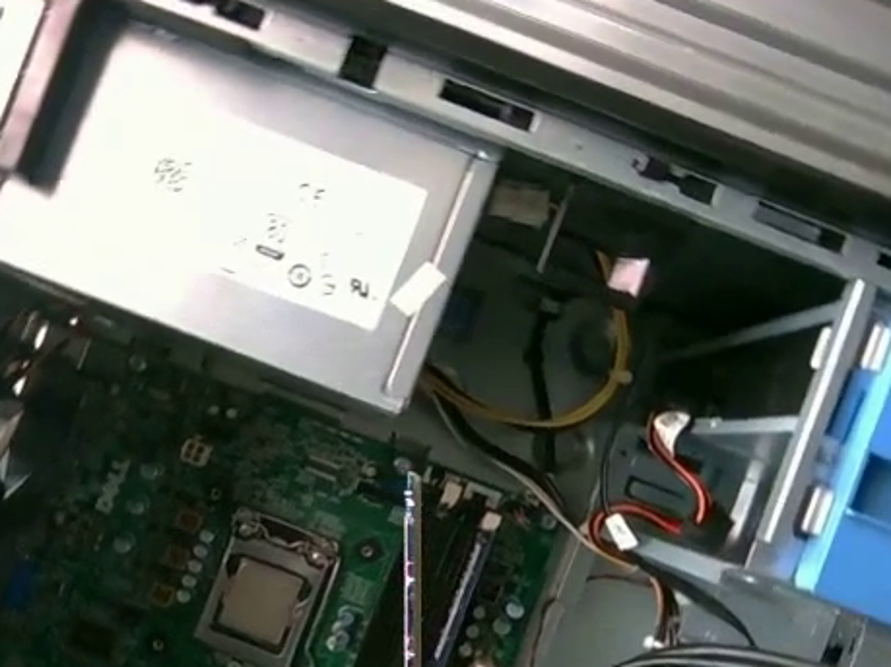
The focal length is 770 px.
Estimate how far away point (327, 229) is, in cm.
21.6
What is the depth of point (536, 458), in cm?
36.8
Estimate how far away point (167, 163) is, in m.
0.216
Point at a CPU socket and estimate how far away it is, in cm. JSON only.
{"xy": [278, 569], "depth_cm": 35.1}
